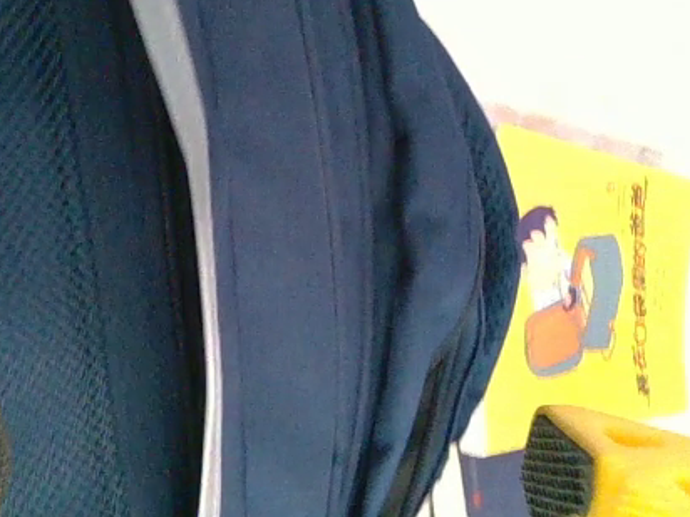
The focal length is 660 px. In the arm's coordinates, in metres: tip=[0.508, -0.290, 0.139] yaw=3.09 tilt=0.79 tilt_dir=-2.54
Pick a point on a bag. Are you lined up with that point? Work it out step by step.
Bag: at (288, 223)
Where the gripper would land if it went straight down: (110, 361)
Error right in the picture ≈ 0.041 m
Error up in the picture ≈ 0.027 m
Picture right, in the arm's axes = (cos(yaw), sin(yaw)) = (cos(3.09), sin(3.09)) = (-0.999, 0.052)
Picture up, in the arm's axes = (-sin(yaw), cos(yaw)) = (-0.052, -0.999)
Move = error right · picture right + error up · picture up = 0.041 · (-0.999, 0.052) + 0.027 · (-0.052, -0.999) = (-0.042, -0.025) m
Target = tip + move = (0.508, -0.290) + (-0.042, -0.025) = (0.466, -0.315) m
Distance to move = √((-0.042)² + (-0.025)²) = 0.049 m
Lined up (within 0.02 m)? 0.049 ≥ 0.02, so no
